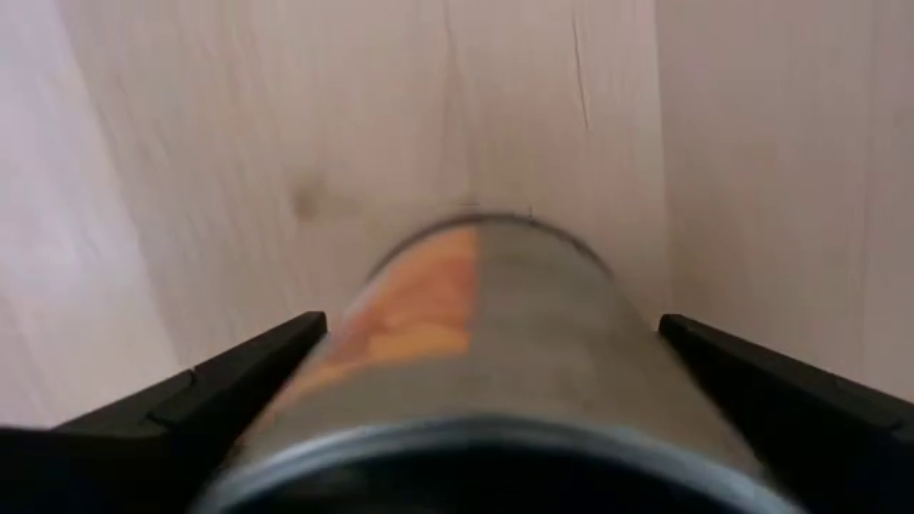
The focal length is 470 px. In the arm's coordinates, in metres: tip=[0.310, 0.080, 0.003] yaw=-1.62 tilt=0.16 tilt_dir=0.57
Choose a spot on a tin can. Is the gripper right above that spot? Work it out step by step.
Tin can: at (493, 393)
Where the gripper would land: (499, 333)
Offset right in the picture ≈ -0.001 m
Offset up in the picture ≈ 0.013 m (measured parallel to the ground, though from here the point appears below the landing spot)
Picture right, in the arm's axes = (cos(yaw), sin(yaw)) = (cos(-1.62), sin(-1.62)) = (-0.049, -0.999)
Picture up, in the arm's axes = (-sin(yaw), cos(yaw)) = (0.999, -0.049)
Move = offset right × picture right + offset up × picture up = -0.001 × (-0.049, -0.999) + 0.013 × (0.999, -0.049) = (0.013, 0.000) m
Goal = tip + move = (0.310, 0.080) + (0.013, 0.000) = (0.323, 0.080) m
Length of the move = √(0.013² + 0.000²) = 0.013 m
Lined up (within 0.02 m)? 0.013 < 0.02, so yes
